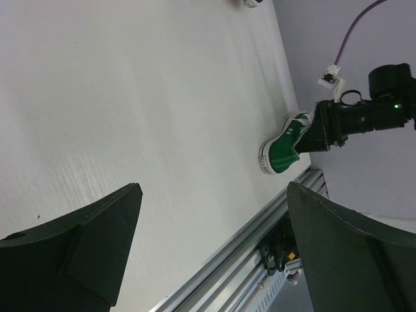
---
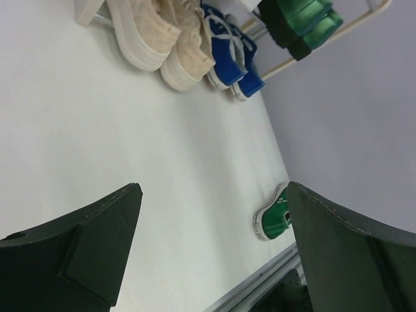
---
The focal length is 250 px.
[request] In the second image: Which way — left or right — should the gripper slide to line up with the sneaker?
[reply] Right.
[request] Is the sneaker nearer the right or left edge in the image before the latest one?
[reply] Right.
